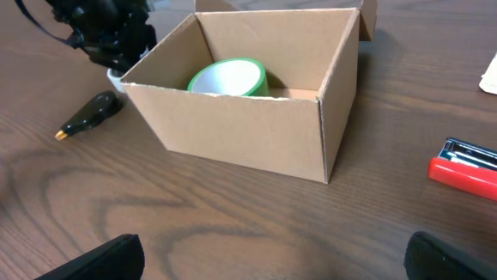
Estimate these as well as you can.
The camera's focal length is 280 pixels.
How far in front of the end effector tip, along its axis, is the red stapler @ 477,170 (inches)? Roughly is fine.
Something like 5 in.
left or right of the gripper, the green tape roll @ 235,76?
Easy: left.
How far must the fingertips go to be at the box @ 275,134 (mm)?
136 mm.
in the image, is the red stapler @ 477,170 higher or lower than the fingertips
The red stapler @ 477,170 is higher in the image.
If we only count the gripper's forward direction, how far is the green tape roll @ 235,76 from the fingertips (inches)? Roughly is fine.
11 in along the approach axis.
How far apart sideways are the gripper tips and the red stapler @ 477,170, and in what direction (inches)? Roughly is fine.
Should be 6 in to the right.
